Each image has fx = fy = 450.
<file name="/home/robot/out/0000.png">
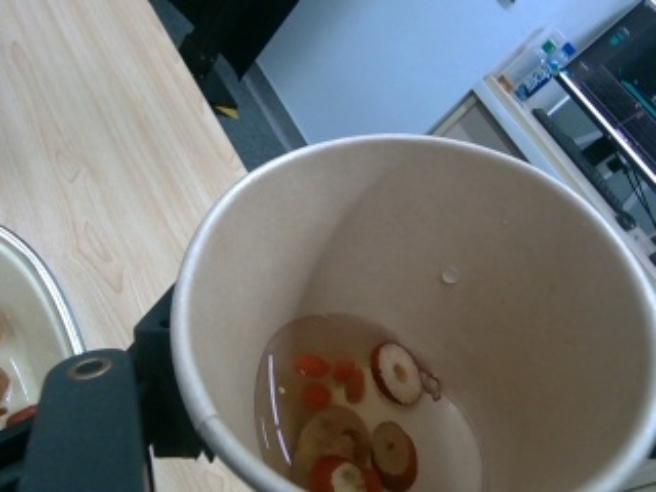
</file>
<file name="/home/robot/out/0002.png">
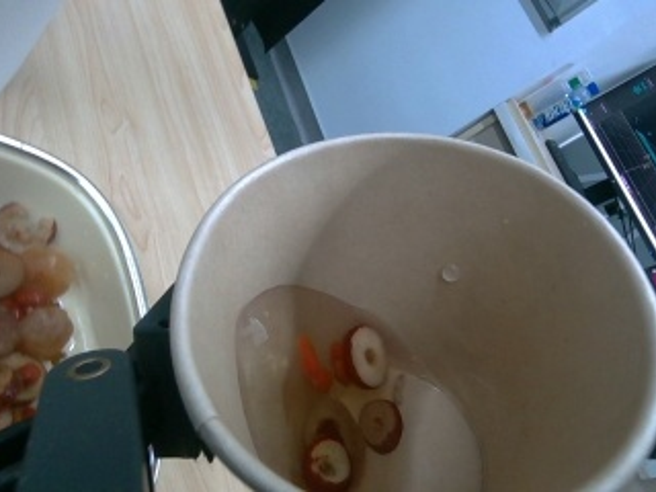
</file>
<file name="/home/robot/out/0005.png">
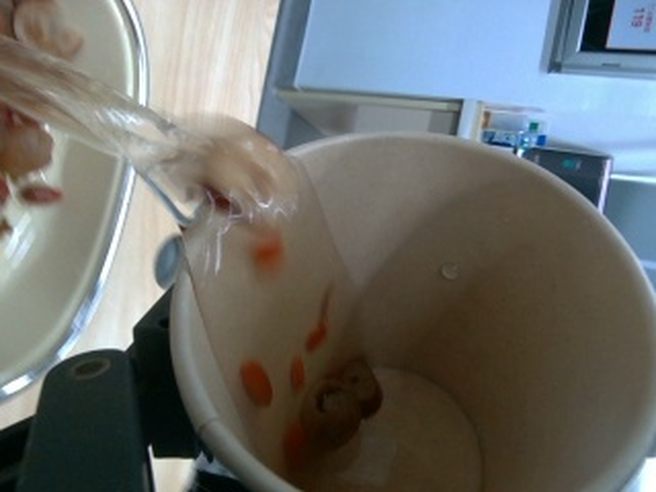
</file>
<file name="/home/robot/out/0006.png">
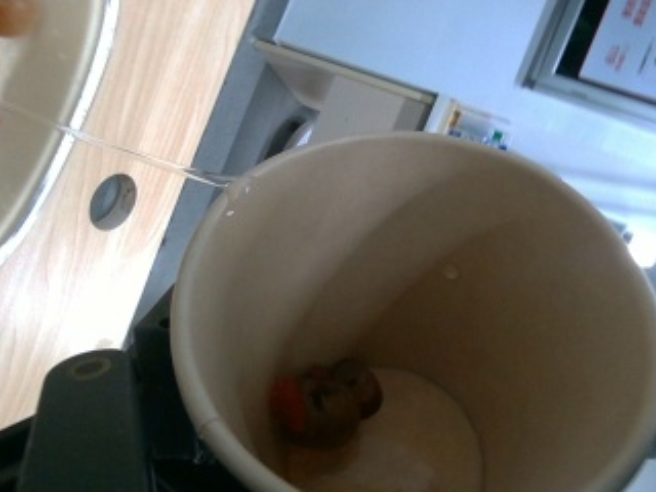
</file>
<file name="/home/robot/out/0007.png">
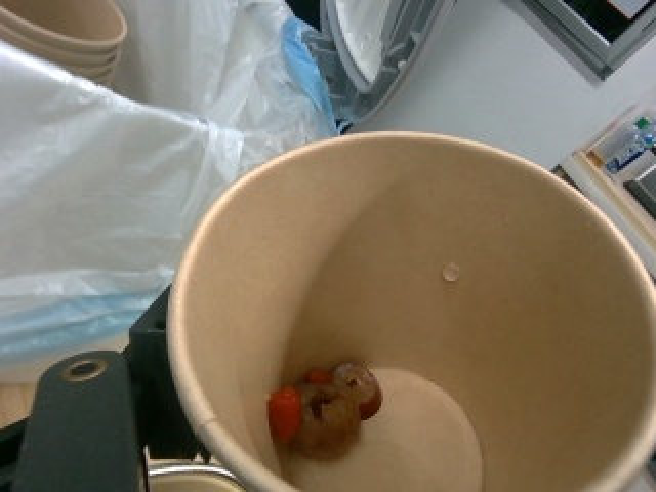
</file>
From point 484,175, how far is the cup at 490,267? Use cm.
2.5cm
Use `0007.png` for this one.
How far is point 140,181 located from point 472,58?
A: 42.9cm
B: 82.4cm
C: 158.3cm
C
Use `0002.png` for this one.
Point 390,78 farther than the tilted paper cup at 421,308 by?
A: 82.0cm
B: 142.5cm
B
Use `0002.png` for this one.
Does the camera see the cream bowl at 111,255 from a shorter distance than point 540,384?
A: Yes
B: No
B
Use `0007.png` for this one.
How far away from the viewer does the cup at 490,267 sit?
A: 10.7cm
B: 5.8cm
A
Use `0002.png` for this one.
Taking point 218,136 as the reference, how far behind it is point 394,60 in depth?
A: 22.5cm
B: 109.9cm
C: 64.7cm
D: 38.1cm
B
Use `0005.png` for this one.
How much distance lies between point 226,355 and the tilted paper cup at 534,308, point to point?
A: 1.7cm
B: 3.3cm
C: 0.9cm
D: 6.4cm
D
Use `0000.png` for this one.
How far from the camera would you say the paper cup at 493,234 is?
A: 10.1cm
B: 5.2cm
A
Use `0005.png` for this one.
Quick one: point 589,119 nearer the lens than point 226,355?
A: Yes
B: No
B
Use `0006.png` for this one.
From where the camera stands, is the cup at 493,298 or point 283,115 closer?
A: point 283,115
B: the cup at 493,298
B
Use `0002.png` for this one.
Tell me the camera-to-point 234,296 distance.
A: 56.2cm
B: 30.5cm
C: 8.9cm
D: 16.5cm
C
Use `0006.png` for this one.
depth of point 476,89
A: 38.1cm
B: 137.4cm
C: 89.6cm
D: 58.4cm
B
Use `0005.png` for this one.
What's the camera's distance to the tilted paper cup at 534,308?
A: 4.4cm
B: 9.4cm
B
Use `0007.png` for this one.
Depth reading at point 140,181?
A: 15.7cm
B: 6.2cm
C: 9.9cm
A
